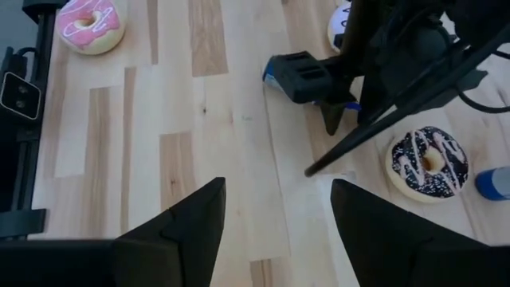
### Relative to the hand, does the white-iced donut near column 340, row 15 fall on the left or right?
right

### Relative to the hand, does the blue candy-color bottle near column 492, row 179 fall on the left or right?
right

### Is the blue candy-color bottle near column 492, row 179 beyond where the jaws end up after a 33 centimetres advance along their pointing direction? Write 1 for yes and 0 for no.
0

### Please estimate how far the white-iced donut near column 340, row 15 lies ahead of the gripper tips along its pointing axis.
0.272 metres

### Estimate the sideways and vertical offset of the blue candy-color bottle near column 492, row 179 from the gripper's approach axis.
right 0.243 metres / down 0.075 metres

